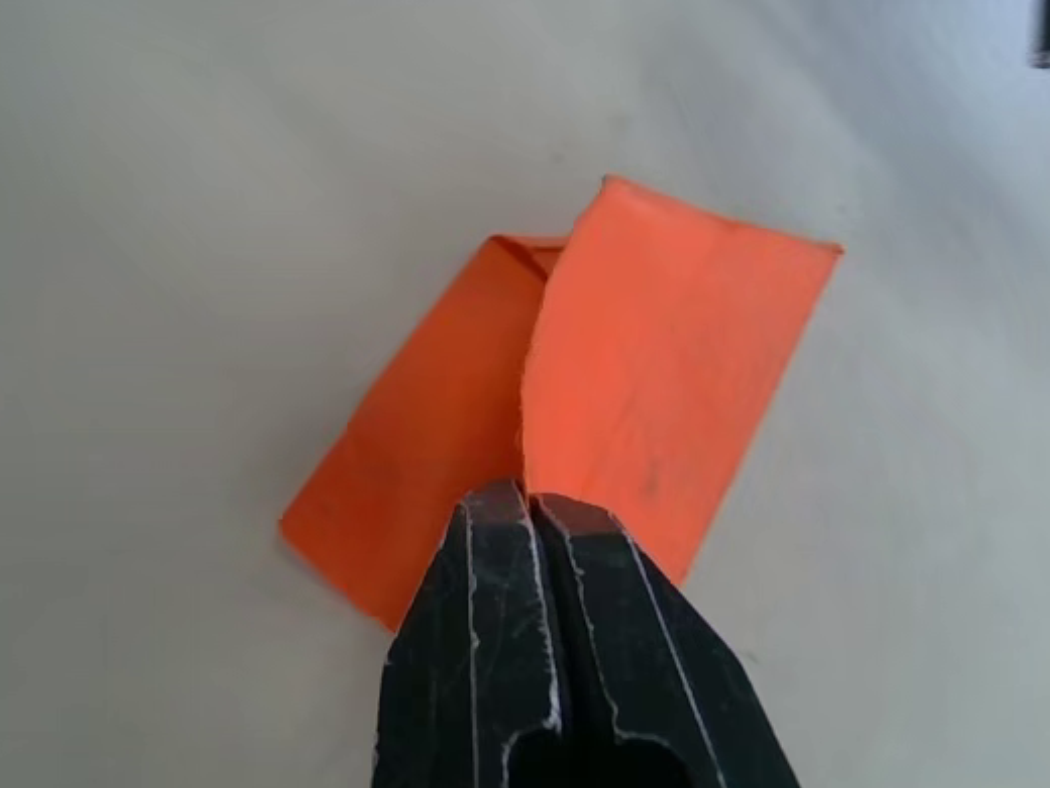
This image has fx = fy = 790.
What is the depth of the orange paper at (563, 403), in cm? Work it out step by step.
Physical span ≈ 6.5 cm
Opposite edges: (431, 312), (715, 508)
Span in pixels = √((715 − 431)² + (508 − 312)²) = 345 px
Depth = focal length × physical span ÷ span in pixels = 790 × 6.5 ÷ 345 = 14.9 cm
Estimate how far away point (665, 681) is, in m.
0.06
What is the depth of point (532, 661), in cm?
6.2
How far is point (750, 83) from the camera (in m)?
0.20
